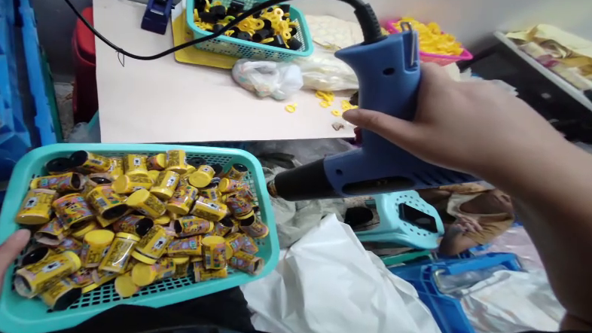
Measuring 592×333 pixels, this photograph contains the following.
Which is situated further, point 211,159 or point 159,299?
point 211,159

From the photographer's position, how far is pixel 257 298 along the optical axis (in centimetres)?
60.4

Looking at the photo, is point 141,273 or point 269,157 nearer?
point 141,273

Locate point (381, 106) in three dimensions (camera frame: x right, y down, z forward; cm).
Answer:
(6.5, -6.6, 21.9)

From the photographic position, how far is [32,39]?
0.31 metres

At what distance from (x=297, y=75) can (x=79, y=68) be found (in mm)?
595

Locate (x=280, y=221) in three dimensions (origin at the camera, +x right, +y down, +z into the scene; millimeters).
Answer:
(-45, 173, 608)

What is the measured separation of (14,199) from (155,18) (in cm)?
62.4

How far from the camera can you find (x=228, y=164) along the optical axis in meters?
0.42

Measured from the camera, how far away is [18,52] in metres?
0.29

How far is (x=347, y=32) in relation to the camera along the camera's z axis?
87.6 centimetres

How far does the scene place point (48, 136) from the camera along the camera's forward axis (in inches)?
11.24

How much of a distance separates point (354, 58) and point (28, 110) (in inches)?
19.83

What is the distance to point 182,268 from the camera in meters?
0.32

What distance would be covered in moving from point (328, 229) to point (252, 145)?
16.73 inches

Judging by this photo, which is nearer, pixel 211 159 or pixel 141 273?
pixel 141 273

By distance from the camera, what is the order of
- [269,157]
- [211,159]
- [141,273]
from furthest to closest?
[269,157]
[211,159]
[141,273]

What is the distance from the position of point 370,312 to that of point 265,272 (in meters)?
0.37

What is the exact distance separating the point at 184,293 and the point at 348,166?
0.943 feet

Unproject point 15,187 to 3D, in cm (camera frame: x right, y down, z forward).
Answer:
(-31.5, 3.7, 19.1)

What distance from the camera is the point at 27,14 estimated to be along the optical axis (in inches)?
12.48

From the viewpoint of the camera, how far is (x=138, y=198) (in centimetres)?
25.6

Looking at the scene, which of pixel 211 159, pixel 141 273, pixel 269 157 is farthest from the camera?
pixel 269 157
